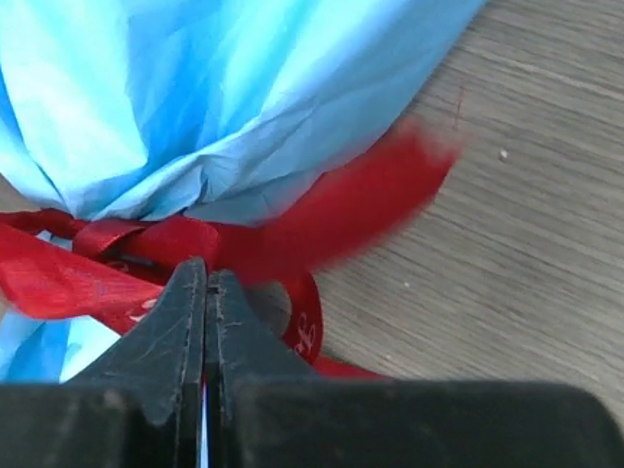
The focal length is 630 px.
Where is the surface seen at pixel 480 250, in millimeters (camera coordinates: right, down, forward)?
(54, 5, 215)

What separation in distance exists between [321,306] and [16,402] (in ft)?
0.651

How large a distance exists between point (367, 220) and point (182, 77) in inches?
3.69

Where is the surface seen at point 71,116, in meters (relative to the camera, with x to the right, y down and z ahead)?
(-0.060, -0.029, 0.147)

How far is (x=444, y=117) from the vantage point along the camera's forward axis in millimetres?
217

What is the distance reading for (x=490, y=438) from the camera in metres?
0.035

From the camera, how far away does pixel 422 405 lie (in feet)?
0.117

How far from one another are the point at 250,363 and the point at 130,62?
8.5 cm

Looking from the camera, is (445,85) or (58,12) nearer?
(58,12)

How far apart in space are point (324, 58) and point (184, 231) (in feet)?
0.206

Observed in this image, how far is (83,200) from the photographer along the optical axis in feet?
0.513

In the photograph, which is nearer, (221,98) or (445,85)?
(221,98)

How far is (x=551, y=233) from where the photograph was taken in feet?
0.689

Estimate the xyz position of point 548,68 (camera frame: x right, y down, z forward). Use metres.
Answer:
(0.074, -0.053, 0.209)

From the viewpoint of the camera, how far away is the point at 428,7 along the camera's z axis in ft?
0.491

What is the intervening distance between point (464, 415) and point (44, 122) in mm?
141

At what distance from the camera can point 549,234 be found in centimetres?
21.0

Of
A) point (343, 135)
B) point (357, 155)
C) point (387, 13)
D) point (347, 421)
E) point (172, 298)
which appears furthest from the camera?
point (357, 155)

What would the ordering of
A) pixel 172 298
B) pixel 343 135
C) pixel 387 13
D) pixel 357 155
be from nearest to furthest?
1. pixel 172 298
2. pixel 387 13
3. pixel 343 135
4. pixel 357 155

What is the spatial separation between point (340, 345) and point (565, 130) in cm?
10.2

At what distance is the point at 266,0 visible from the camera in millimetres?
143

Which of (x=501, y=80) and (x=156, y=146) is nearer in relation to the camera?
(x=156, y=146)

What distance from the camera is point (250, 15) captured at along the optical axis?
0.476ft
